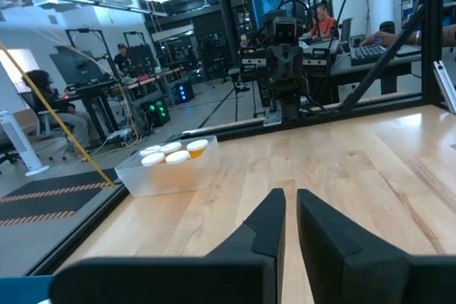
1. what sideways move puts the gripper in line with the cap @ (x=178, y=156)?
Left: 0.18 metres
2. How far from the camera would you say the cap @ (x=178, y=156) is?
0.52 metres
